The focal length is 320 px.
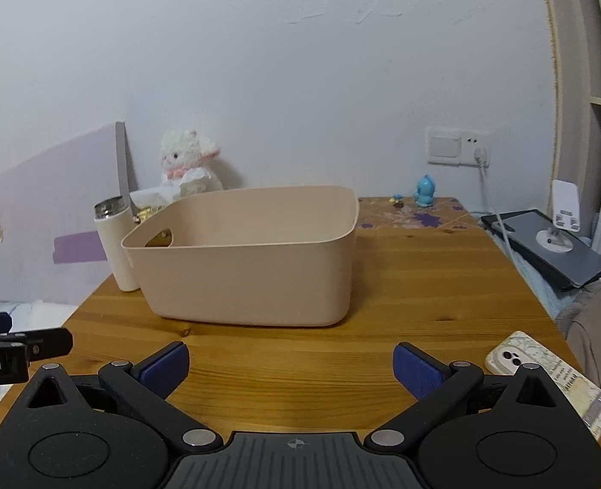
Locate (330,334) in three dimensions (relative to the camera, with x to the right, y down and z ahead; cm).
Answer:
(3.5, 10.2, 35.3)

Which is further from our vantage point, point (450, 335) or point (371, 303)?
point (371, 303)

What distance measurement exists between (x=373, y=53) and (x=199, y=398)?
734mm

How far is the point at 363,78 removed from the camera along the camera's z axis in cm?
65.3

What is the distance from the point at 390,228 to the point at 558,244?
40.2 centimetres

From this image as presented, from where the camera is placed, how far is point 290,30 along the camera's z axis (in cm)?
61.8

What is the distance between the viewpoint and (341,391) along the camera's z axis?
0.913 feet

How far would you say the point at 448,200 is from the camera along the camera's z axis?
723 mm

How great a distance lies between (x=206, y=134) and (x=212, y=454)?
2.628 ft

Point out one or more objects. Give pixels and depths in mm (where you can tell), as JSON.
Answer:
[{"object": "blue figurine", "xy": [425, 191], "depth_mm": 671}, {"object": "dark tablet", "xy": [576, 263]}, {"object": "phone", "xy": [574, 384]}]

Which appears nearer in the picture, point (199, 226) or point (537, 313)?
point (537, 313)

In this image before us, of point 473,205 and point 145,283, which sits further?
point 473,205

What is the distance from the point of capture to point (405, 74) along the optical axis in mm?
635

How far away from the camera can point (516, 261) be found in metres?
0.552

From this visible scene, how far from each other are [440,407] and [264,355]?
28.8 centimetres

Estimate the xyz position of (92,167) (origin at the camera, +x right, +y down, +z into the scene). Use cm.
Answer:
(-58.3, -23.0, 74.2)

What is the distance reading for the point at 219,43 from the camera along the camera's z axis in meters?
0.642

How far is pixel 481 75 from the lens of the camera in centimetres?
60.1
